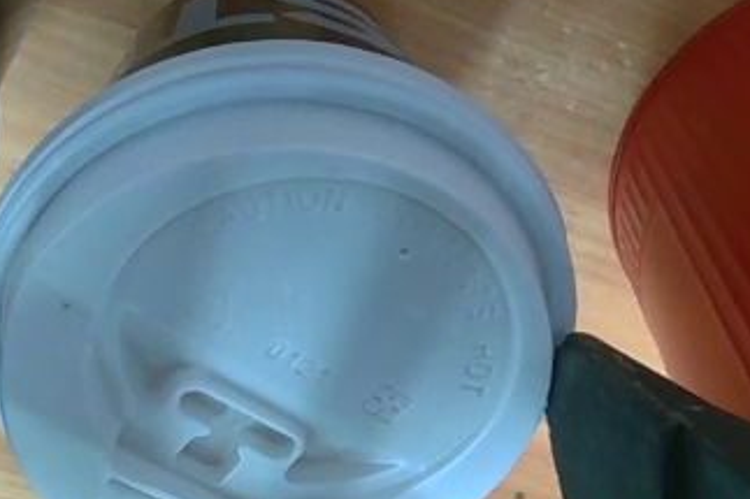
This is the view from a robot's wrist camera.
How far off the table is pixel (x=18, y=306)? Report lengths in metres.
0.109
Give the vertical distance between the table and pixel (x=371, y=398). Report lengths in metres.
0.108
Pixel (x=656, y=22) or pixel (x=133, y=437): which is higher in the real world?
pixel (x=133, y=437)
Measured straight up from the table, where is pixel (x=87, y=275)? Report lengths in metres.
0.109
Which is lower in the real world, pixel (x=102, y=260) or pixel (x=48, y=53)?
pixel (x=48, y=53)
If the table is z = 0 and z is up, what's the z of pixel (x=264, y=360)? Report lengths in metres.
0.109
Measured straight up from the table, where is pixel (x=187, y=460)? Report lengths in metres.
0.110
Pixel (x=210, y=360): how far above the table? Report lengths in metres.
0.109
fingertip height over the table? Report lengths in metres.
0.096
